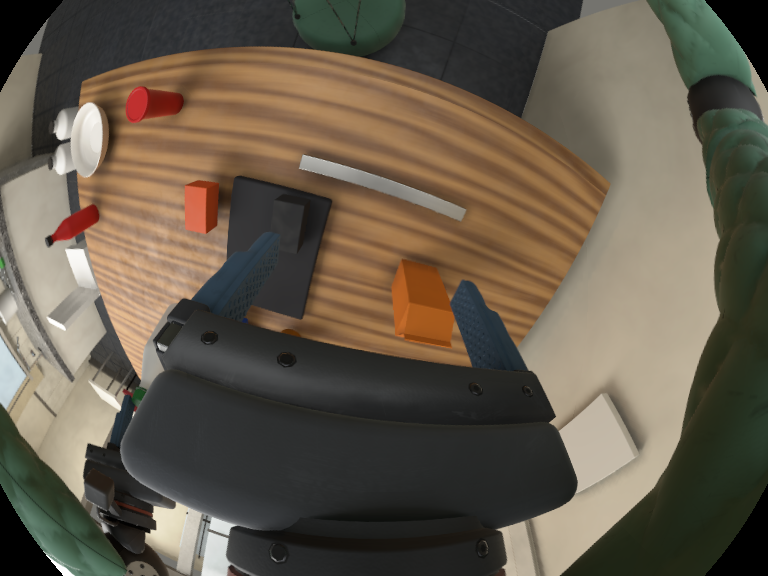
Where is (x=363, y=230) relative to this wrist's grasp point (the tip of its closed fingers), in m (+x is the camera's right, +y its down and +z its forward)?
(-0.036, -0.112, 0.391)

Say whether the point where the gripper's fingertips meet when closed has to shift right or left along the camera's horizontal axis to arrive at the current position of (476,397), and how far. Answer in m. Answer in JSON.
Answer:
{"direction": "right", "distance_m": 0.033}

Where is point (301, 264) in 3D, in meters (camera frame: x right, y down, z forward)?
(-0.183, -0.052, 0.555)

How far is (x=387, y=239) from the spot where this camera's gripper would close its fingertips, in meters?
0.415

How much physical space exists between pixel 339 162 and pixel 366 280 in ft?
0.904

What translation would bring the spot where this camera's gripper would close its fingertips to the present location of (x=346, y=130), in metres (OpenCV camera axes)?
(-0.064, -0.289, 0.276)

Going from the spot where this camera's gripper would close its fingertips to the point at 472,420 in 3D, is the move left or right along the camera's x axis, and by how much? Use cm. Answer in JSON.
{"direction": "right", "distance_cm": 3.0}

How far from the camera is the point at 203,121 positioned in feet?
1.250

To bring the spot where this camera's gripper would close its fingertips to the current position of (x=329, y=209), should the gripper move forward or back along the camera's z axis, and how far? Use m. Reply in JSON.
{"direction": "forward", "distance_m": 0.342}

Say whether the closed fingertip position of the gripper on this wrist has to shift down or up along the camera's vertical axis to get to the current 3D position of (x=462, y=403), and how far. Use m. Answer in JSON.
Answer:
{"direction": "down", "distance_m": 0.040}

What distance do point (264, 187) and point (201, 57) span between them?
14.35 inches

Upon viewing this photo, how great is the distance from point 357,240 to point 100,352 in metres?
4.829

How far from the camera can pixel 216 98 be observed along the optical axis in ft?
1.175

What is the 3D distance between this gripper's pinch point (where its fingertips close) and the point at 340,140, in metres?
0.402

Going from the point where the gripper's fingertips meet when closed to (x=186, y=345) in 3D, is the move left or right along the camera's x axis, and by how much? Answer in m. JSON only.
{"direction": "left", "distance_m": 0.039}

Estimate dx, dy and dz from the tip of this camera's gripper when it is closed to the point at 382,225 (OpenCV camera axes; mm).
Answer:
(5, -122, 386)

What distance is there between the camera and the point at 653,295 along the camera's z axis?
1.301 ft

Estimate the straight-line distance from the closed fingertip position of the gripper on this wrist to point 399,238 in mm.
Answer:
417

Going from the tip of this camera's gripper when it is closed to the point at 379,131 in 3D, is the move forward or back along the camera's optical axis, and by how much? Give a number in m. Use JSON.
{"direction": "forward", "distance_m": 0.279}

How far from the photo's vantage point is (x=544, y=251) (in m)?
0.575
